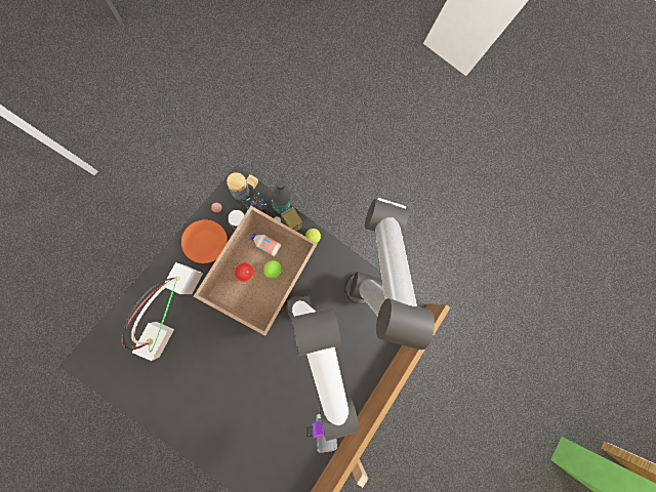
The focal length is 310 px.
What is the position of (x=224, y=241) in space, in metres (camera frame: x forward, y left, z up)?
(1.336, 0.441, 0.020)

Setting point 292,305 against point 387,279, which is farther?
point 292,305

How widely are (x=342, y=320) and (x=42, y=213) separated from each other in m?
2.20

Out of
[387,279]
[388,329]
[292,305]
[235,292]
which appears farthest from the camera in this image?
[235,292]

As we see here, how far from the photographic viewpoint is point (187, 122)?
2.35 m

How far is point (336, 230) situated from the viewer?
2.38 metres

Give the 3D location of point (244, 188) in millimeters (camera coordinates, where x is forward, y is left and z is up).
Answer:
(1282, 343, 238)

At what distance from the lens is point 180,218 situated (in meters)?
2.23

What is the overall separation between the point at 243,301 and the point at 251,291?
0.176 feet

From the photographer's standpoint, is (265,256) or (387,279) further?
(265,256)

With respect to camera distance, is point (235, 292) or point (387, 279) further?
point (235, 292)

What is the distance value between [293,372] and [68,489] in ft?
5.93

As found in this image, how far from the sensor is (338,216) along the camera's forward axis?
2397mm

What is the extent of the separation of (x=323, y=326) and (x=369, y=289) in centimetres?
50.1

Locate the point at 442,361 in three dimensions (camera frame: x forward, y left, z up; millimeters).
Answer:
(2327, -851, -859)

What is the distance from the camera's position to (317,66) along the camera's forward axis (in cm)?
258.0

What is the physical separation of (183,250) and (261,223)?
339mm

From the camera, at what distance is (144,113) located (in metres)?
2.32

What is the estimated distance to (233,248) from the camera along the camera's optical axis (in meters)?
1.27

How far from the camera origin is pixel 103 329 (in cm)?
123.5

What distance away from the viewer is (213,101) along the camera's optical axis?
240.8cm

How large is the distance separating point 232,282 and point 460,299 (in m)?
1.83

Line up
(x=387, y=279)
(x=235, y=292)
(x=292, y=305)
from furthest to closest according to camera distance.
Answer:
(x=235, y=292), (x=292, y=305), (x=387, y=279)
